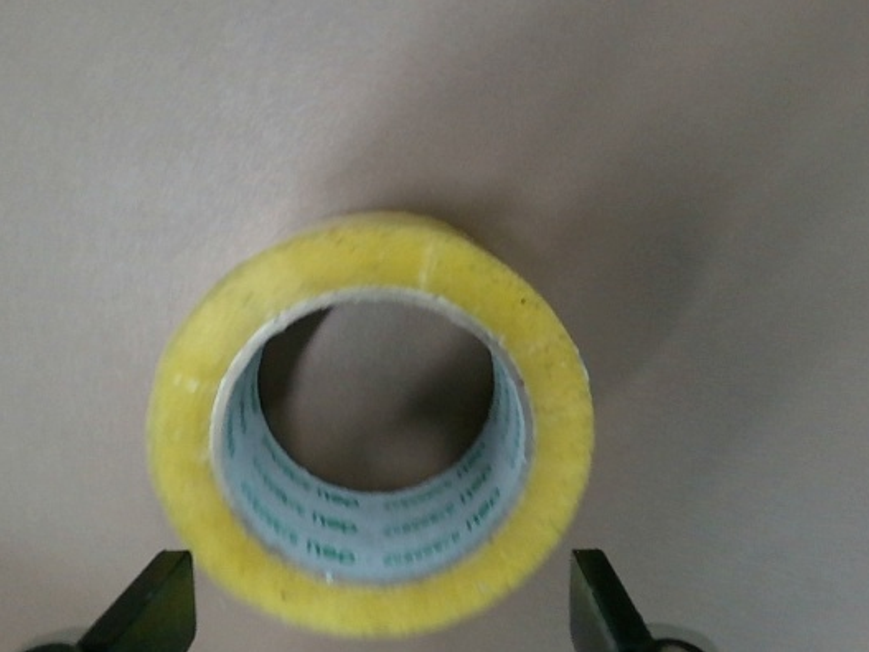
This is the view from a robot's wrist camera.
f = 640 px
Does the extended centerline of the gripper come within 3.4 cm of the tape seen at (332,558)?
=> Yes.
